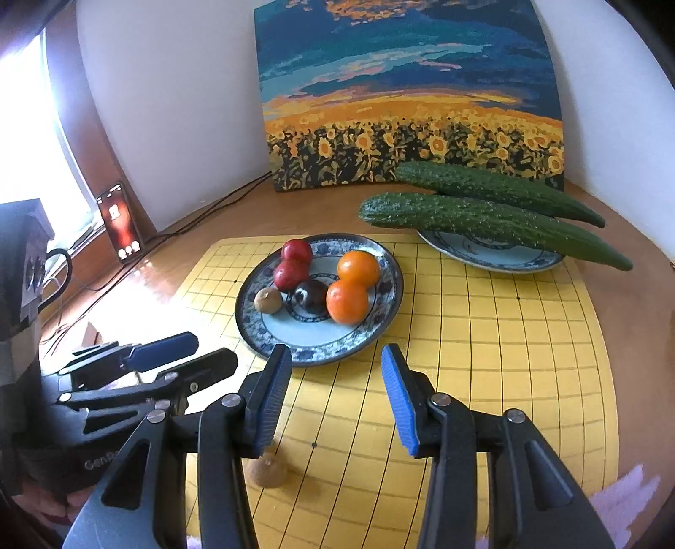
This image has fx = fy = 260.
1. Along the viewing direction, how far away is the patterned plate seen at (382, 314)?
19 cm
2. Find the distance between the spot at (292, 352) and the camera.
19 cm
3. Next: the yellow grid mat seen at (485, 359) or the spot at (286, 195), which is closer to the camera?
the yellow grid mat seen at (485, 359)
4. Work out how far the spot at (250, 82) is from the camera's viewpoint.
36 cm
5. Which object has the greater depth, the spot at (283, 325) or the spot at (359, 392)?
the spot at (283, 325)
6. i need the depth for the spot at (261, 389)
8 cm
